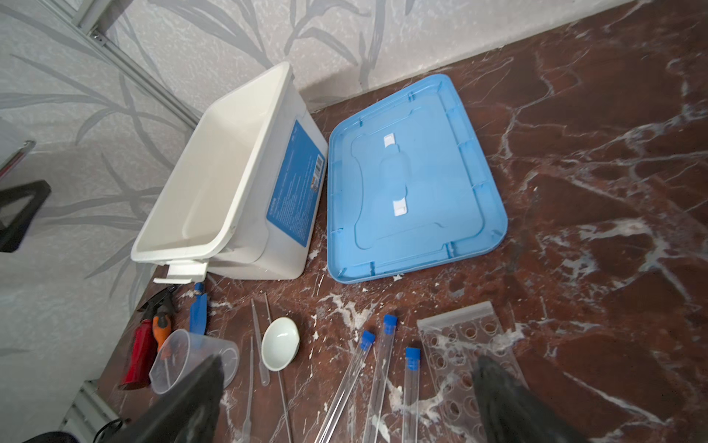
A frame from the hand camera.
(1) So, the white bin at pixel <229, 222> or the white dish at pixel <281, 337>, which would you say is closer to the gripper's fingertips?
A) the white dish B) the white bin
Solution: B
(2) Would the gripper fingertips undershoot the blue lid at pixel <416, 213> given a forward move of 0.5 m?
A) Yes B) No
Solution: B
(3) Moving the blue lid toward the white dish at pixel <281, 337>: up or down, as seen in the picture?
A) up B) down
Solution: B
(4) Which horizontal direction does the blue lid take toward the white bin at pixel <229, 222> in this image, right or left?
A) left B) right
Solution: A
